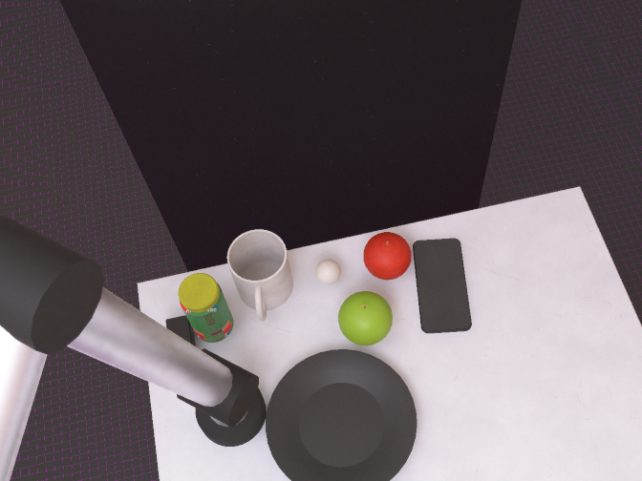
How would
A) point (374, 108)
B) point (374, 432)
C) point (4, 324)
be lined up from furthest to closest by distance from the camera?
point (374, 108), point (374, 432), point (4, 324)

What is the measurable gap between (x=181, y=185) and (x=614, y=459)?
1003 mm

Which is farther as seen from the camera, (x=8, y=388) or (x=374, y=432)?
(x=374, y=432)

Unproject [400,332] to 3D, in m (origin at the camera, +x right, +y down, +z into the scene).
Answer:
(0.120, 0.138, 1.195)

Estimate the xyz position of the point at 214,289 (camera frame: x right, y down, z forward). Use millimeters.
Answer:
(-147, 68, 1108)

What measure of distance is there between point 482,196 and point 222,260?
29.38 inches

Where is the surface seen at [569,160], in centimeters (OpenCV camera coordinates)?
(70.3, -22.5, 224.1)

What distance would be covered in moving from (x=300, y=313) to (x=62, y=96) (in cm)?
156.2

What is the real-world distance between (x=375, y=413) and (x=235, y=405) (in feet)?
0.745

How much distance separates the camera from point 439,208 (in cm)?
199.4

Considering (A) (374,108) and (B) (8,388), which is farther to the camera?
(A) (374,108)

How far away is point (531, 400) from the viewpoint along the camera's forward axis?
113.2 centimetres

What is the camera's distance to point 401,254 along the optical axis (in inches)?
46.83

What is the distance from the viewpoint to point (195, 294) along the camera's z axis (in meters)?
1.107

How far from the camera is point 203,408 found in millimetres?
1024

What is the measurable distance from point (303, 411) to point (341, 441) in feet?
0.228

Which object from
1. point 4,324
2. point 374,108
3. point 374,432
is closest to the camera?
point 4,324

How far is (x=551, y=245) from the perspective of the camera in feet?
4.095

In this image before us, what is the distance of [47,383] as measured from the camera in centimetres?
202.5

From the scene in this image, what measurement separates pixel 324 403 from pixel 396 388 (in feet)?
0.348

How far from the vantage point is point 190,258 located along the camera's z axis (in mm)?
1947

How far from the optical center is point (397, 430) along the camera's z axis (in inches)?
43.82
